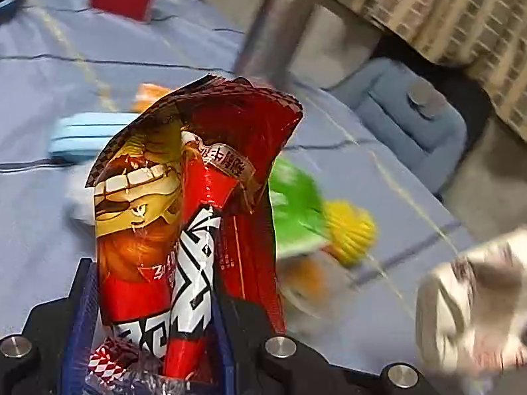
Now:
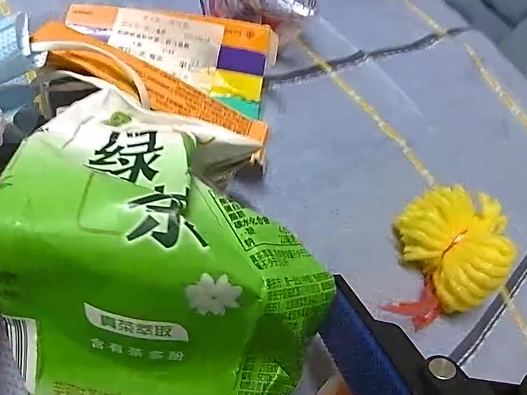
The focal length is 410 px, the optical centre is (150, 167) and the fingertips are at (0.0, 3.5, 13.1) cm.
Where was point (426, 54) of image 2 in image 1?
[341, 154]
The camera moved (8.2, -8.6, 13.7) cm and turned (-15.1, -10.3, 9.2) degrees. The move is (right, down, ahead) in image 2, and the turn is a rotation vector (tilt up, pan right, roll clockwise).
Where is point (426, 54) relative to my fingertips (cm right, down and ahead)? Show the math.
In image 1: (341, 154)
Lens distortion: too large to triangulate
Depth by eye ≈ 24.9 cm
Right of the camera ≈ 20.8 cm
Down from the camera ≈ -8.5 cm
Offset = (right, down, depth) - fingertips = (20.8, -8.5, 24.9) - (0.0, 3.5, 13.1) = (20.8, -12.0, 11.8) cm
Would the fingertips close on that exact spot? no
